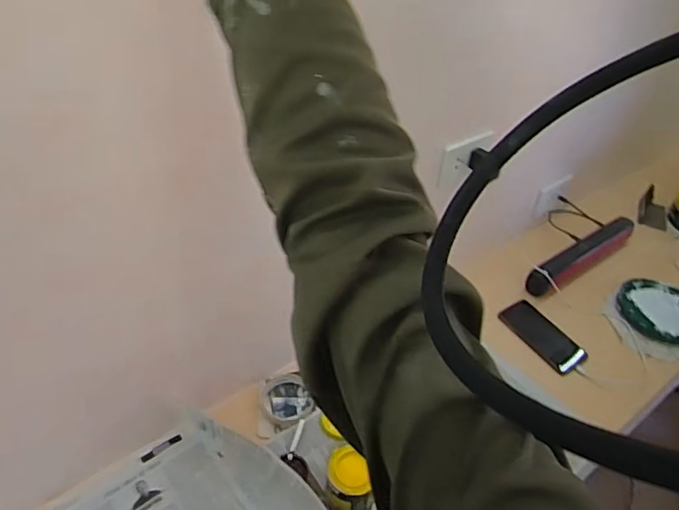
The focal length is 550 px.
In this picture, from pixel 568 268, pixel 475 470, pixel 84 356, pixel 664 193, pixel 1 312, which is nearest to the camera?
pixel 475 470

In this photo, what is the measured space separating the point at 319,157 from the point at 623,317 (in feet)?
3.165

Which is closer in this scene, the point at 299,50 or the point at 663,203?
the point at 299,50

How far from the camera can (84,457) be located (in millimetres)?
814

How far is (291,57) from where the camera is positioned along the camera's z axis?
11.08 inches

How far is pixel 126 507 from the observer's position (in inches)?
31.27

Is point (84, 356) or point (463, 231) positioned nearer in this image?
point (84, 356)

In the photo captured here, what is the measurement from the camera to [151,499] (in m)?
0.799

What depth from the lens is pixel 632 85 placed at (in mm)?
1244

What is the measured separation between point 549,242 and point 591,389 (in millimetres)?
337

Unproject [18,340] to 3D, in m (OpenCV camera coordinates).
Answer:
(-0.406, 0.106, 0.721)

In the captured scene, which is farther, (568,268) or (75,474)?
(568,268)

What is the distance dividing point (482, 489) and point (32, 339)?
67.9 centimetres

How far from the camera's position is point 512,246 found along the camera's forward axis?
1115 mm

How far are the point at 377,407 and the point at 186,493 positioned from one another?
0.648 meters

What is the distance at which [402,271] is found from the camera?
27.4 cm

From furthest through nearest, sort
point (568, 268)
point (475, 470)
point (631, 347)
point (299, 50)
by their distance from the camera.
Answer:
point (568, 268)
point (631, 347)
point (299, 50)
point (475, 470)

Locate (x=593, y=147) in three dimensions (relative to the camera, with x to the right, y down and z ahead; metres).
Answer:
(0.642, -0.271, 1.340)

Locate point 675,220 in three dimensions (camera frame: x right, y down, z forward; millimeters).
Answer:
(807, -84, 1274)

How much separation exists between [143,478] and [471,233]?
72.5cm

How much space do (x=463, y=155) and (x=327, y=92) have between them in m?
0.687

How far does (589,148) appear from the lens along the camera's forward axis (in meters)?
1.344

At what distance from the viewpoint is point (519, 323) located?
109.5 cm
